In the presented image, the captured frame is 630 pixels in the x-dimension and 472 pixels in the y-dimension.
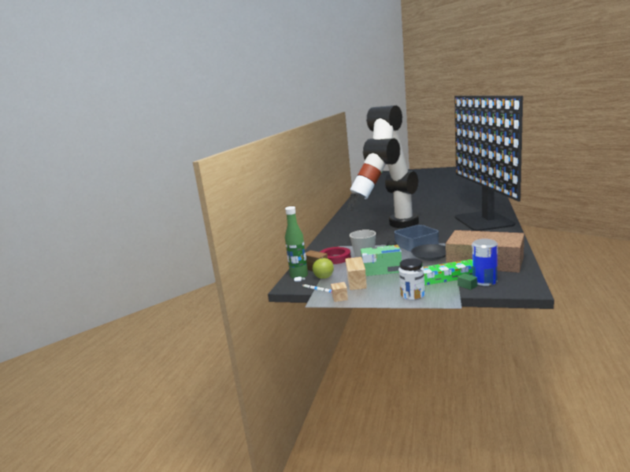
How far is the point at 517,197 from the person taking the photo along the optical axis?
1.53 meters

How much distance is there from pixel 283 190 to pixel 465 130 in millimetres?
799

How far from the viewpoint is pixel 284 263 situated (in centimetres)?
195.3

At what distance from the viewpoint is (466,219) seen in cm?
185.2

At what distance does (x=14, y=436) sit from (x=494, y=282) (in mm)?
2423

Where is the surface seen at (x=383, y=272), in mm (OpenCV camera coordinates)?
(217, 115, 1441)

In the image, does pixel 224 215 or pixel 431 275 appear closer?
pixel 431 275

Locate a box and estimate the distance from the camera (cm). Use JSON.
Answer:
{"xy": [381, 259], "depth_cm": 142.8}

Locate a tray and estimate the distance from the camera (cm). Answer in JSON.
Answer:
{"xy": [416, 233], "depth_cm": 172.9}

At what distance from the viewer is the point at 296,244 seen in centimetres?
145.4

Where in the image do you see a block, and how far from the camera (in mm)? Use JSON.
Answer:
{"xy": [356, 274], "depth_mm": 1343}

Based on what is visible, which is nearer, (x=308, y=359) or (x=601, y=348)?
(x=308, y=359)

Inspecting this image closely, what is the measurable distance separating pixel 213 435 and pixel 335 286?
4.178ft

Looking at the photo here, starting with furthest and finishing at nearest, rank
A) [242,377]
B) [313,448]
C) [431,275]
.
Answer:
[313,448], [242,377], [431,275]

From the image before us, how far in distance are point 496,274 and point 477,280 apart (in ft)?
0.18

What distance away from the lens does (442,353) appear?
256.4cm

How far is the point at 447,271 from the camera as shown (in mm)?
1328

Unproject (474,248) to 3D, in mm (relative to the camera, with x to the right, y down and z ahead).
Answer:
(443, 36, 1268)

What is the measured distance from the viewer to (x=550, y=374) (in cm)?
228.3

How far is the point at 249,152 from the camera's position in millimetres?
1637

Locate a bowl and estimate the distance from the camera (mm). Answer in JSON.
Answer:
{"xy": [429, 252], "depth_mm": 1567}
